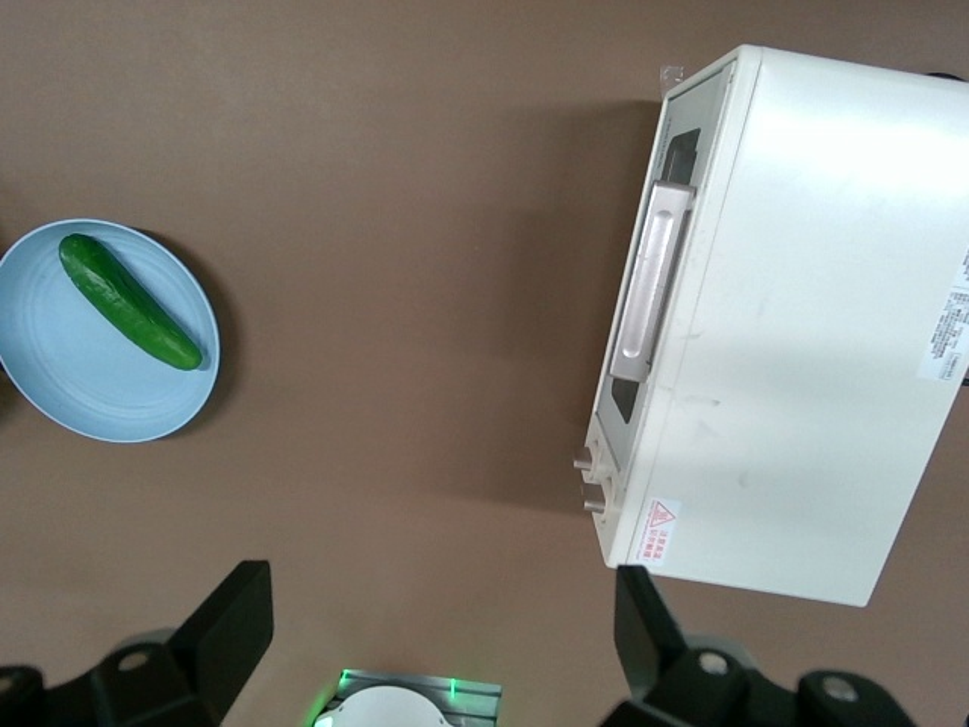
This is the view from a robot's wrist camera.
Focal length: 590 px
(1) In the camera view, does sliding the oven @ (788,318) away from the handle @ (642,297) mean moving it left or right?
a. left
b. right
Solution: b.
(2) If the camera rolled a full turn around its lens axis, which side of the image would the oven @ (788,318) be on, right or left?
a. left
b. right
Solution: b.
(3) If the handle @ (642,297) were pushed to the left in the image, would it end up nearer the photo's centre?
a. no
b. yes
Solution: b.
